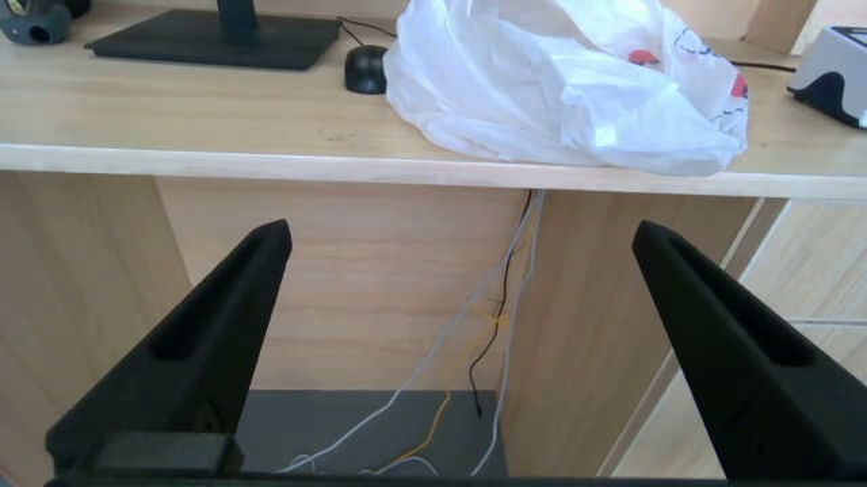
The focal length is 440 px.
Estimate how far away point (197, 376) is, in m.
0.075
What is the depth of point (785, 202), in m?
0.358
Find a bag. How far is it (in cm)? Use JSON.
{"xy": [569, 81], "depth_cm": 21.3}
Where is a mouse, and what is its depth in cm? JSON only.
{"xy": [362, 68], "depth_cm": 41.4}
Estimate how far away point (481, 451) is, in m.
1.089
